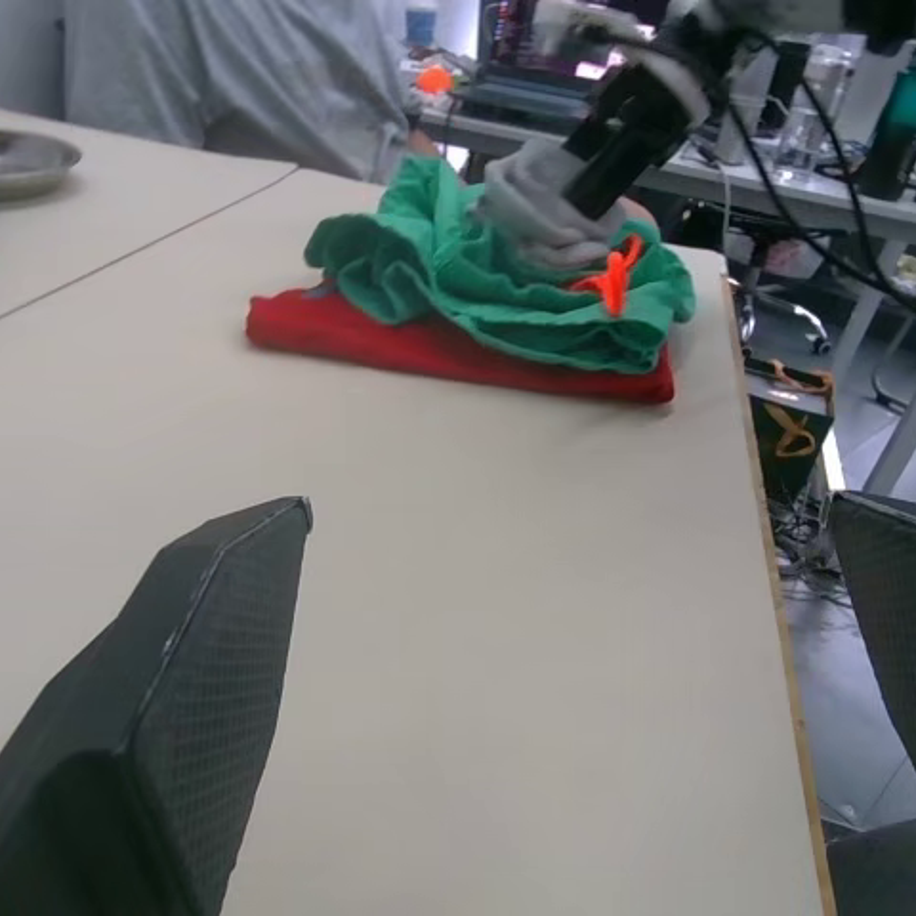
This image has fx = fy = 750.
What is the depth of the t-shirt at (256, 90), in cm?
88.3
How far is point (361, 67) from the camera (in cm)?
88.9
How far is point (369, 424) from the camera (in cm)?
35.6
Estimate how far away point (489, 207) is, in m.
0.44
